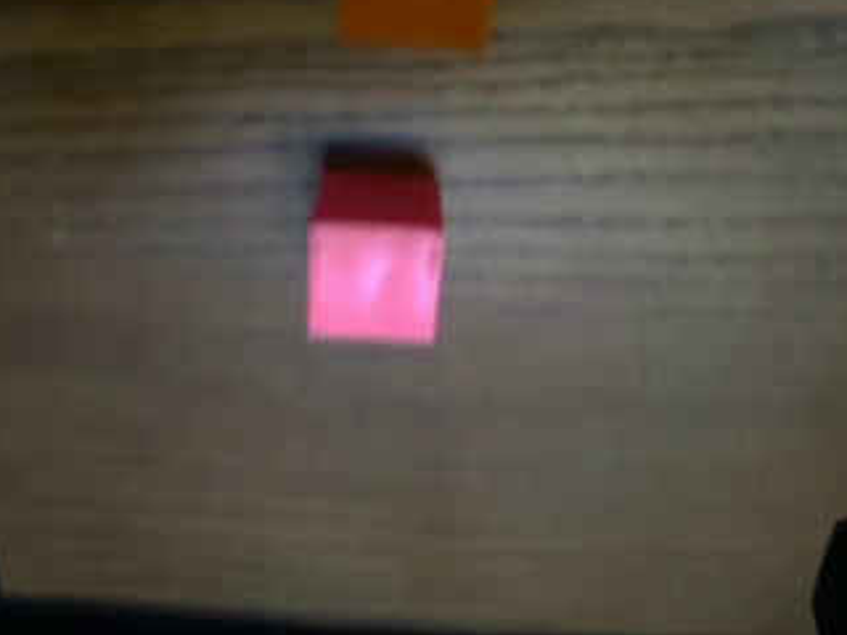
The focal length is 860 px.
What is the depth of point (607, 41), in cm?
16.9
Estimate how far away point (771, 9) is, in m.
0.166
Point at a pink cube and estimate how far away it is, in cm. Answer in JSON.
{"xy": [374, 236], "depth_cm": 15.7}
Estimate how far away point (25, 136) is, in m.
0.178
